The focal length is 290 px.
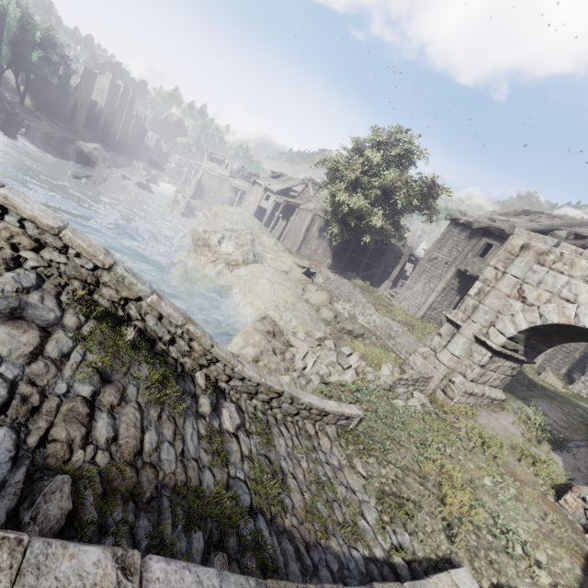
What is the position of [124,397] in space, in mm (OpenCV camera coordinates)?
(-2099, 1280, 3641)

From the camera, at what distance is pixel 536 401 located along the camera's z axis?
1246 cm

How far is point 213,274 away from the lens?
1745 cm

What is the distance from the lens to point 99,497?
103 inches

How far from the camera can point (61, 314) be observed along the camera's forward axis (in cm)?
374

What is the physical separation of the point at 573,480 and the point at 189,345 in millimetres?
11201

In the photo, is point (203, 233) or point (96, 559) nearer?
point (96, 559)

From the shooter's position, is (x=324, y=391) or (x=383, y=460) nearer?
(x=383, y=460)

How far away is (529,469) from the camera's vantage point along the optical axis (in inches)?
330

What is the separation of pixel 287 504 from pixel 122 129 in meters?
87.1

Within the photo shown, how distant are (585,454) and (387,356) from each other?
6.92 meters

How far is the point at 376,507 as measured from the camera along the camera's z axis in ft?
20.9

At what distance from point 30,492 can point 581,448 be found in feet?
48.0

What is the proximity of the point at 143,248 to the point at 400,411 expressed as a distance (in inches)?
716

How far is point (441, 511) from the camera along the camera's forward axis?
21.7ft

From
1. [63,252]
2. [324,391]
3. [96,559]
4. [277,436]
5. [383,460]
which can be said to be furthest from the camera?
[324,391]

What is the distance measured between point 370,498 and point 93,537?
5.92 metres

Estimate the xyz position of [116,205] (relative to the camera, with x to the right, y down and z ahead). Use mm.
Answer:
(-16260, -8109, 26891)

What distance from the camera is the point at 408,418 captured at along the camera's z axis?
8.93m

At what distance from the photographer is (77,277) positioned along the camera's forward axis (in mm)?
4223

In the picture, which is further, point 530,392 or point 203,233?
point 203,233

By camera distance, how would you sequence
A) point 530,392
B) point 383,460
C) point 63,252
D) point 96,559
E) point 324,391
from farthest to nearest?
point 530,392, point 324,391, point 383,460, point 63,252, point 96,559

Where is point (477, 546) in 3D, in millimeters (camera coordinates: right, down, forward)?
(3855, 5304, 6184)
